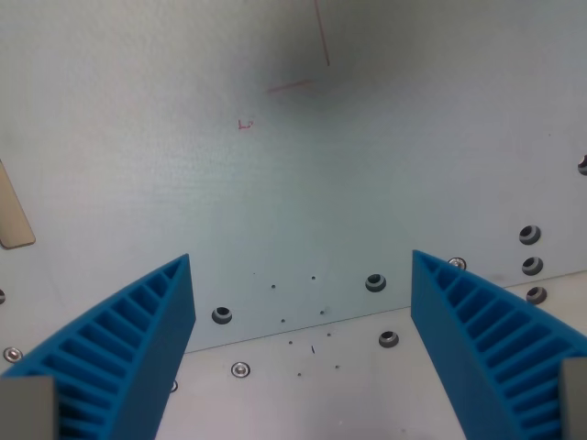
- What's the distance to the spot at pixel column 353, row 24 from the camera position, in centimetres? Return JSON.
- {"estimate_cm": 40.1}
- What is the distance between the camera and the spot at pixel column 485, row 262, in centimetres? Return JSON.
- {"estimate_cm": 48.9}
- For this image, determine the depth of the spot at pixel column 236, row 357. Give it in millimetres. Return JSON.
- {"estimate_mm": 525}
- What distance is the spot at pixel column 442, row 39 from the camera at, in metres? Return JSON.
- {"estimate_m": 0.408}
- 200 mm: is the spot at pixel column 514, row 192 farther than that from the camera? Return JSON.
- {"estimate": true}
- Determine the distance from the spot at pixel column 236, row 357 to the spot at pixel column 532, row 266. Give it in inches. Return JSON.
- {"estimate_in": 11.0}
